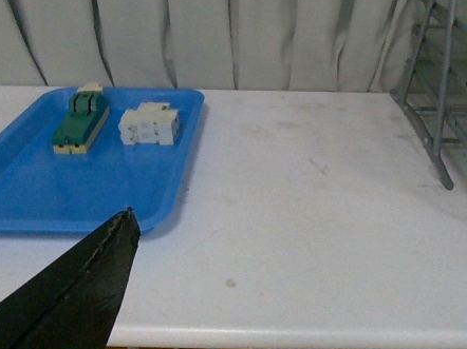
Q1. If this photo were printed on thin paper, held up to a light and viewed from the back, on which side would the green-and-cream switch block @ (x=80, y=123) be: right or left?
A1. right

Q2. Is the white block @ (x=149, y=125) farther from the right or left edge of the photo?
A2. right

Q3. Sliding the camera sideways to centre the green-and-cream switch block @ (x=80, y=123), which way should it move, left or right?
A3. left

